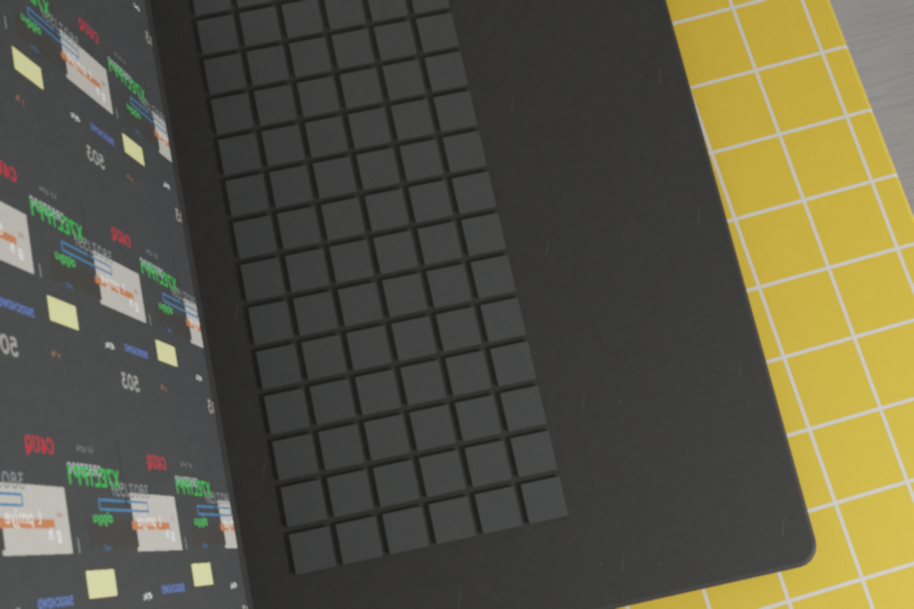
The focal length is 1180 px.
[INFO] depth of pixel (480, 370): 19 inches.
[INFO] depth of pixel (626, 323): 19 inches.
[INFO] depth reading for pixel (441, 171): 20 inches.
[INFO] depth reading for the laptop at (372, 312): 19 inches.
[INFO] camera range to pixel (425, 487): 19 inches.
